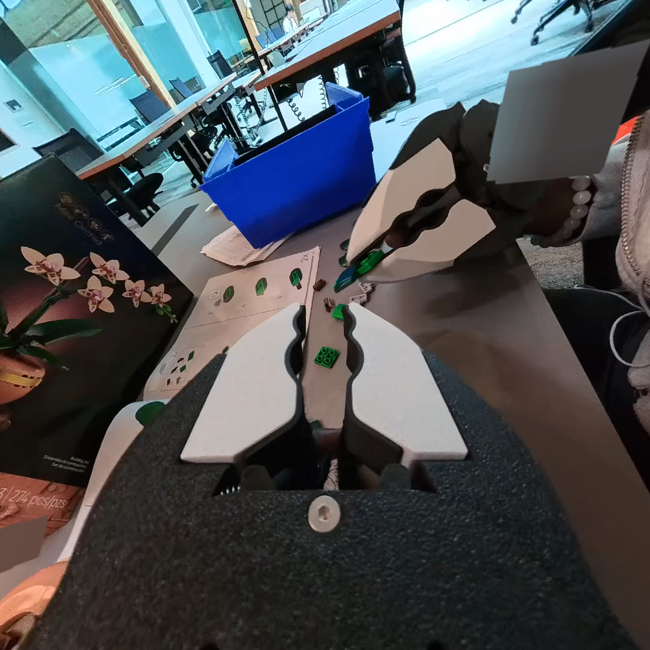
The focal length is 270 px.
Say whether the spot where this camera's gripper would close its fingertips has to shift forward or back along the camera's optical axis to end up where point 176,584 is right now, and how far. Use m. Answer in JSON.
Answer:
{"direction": "back", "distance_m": 0.102}

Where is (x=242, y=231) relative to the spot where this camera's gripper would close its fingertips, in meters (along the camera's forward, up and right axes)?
(0.222, 0.117, -0.111)

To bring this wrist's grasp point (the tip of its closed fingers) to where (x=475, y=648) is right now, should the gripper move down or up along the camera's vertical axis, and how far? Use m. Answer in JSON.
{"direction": "down", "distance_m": 0.052}

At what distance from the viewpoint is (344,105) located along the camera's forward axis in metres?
0.402

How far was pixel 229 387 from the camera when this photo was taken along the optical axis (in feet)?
0.266

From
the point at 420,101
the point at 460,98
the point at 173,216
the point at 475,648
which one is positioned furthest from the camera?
the point at 420,101

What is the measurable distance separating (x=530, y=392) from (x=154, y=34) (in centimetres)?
662.6

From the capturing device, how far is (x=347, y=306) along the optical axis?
0.398 ft

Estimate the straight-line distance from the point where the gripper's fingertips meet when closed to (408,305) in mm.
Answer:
117

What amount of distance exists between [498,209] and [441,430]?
0.527ft

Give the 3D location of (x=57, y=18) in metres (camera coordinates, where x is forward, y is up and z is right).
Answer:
(3.588, 4.038, -3.521)

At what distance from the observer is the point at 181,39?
4420mm

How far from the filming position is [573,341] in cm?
27.1

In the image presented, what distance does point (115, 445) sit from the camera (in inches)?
9.14

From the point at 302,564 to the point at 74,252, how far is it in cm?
32.5

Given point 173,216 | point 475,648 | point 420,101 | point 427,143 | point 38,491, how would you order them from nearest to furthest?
point 475,648 < point 427,143 < point 38,491 < point 173,216 < point 420,101

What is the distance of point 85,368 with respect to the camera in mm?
246

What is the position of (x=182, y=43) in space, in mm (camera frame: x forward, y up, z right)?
(4449, 4587, -2322)

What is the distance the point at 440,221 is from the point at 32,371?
0.317m

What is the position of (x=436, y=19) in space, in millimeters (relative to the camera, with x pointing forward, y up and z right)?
(3978, 4462, 1627)

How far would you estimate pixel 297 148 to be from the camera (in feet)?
0.995

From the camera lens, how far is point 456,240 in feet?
0.520

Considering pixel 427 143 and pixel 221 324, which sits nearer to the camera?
pixel 427 143

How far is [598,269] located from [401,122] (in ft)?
1.355

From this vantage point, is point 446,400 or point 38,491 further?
point 38,491

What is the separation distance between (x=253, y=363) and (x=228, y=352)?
13mm
